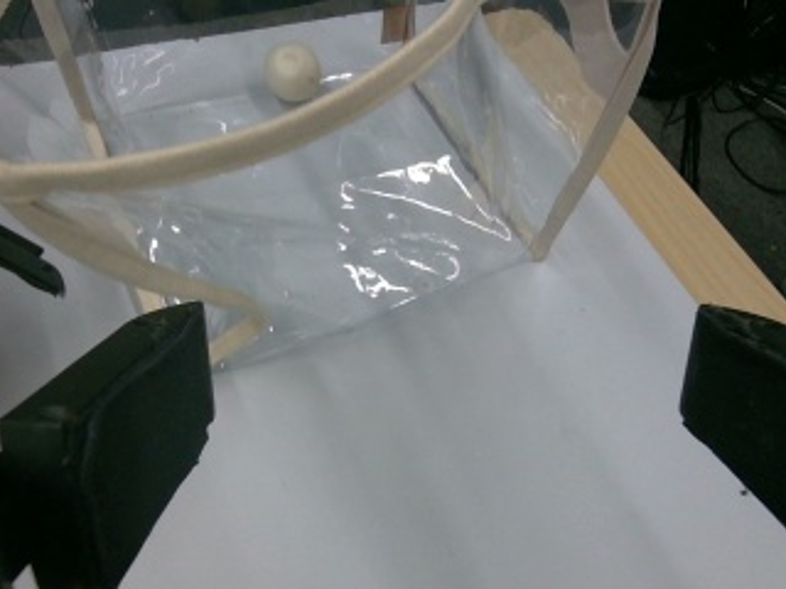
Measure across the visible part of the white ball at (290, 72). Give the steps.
True span ≈ 4.1 cm
Edges: (266, 72), (320, 72)
Apparent span = 320 - 266 = 54 px
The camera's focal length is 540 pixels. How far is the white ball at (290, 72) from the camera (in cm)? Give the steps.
Depth = focal length × true span / apparent span = 540 × 4.1 / 54 = 41.0 cm
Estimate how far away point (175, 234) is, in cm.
32.8
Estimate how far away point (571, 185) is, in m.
0.285
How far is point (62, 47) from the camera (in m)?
0.292
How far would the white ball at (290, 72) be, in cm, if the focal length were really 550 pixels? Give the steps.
Depth = focal length × true span / apparent span = 550 × 4.1 / 54 = 41.8 cm
